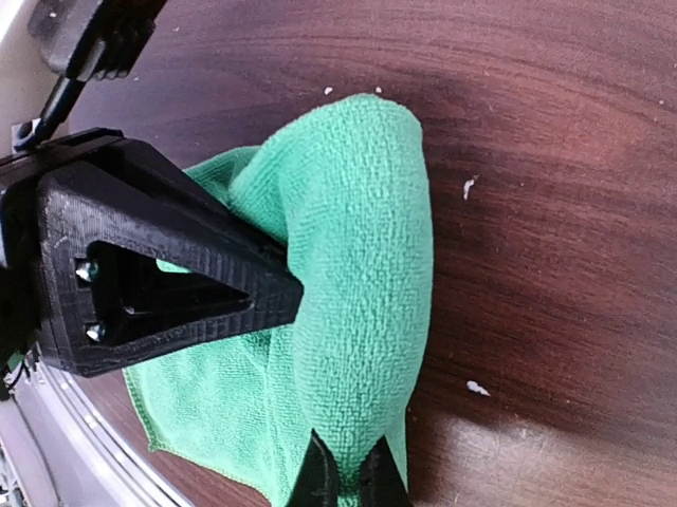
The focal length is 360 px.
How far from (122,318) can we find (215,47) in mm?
144

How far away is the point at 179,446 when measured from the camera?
0.176m

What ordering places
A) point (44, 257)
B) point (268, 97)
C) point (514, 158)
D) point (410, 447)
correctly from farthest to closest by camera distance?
point (268, 97) > point (410, 447) > point (514, 158) > point (44, 257)

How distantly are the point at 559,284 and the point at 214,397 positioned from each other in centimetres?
15.2

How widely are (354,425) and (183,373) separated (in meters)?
0.124

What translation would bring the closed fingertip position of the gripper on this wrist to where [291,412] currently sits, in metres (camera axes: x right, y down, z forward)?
(-0.018, -0.003, 0.015)

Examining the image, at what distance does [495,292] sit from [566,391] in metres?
0.044

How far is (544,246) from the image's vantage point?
0.331 feet

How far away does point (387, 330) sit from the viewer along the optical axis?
0.252ft

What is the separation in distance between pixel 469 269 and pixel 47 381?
1.720 feet

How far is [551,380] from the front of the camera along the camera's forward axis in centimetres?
10.1

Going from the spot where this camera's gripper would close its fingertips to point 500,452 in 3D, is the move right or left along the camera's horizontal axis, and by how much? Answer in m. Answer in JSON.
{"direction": "right", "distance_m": 0.056}

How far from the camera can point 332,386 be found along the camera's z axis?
0.250ft

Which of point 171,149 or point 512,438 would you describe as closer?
point 512,438

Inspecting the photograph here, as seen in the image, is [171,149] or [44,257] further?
[171,149]

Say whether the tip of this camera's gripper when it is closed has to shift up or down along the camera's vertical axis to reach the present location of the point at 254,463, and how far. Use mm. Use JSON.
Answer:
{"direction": "down", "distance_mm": 46}

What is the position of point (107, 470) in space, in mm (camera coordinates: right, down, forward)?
(-254, 235, 276)

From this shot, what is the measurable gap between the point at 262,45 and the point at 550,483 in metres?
0.222

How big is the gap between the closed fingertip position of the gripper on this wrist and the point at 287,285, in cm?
4.9

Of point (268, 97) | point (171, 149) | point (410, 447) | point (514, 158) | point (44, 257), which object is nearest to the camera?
point (44, 257)

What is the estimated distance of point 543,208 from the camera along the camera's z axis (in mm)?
100

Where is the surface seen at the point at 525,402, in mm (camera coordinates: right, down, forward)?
(62, 52, 105)

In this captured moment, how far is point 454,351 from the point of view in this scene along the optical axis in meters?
0.116

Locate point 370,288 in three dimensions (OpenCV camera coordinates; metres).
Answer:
(0.006, 0.008, 0.078)

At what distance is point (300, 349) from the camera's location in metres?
0.085

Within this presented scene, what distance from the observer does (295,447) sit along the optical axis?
0.332ft

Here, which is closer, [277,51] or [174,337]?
[174,337]
